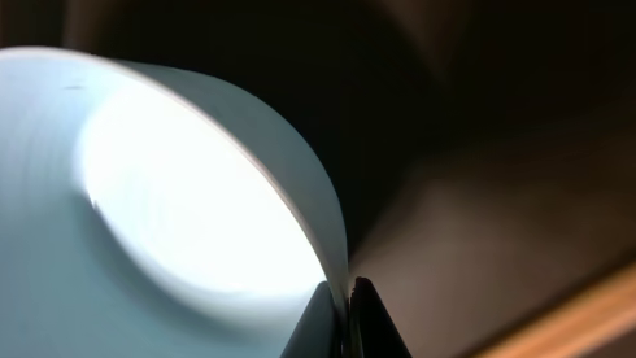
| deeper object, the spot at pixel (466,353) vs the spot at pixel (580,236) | The spot at pixel (466,353) |
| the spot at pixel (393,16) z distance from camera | 10.5 cm |
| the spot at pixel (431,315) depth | 13.5 cm |
